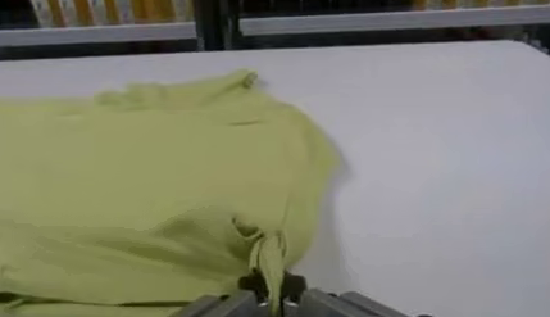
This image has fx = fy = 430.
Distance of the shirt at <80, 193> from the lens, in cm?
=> approximately 32.0 cm
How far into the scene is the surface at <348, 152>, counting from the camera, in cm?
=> approximately 37.4 cm
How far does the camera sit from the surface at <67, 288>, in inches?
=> approximately 9.2 in
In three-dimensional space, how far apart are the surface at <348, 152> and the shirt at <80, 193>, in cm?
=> approximately 22.2 cm
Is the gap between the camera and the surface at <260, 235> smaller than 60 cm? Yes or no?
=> yes
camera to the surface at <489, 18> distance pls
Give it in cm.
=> approximately 105.5 cm
